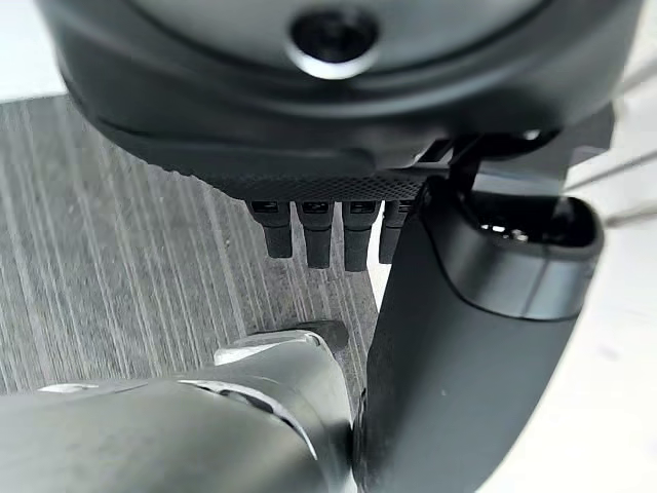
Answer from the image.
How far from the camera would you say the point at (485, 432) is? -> ~6.7cm.
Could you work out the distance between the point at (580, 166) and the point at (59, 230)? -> ~70.0cm.
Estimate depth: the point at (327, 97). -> ~5.0cm.
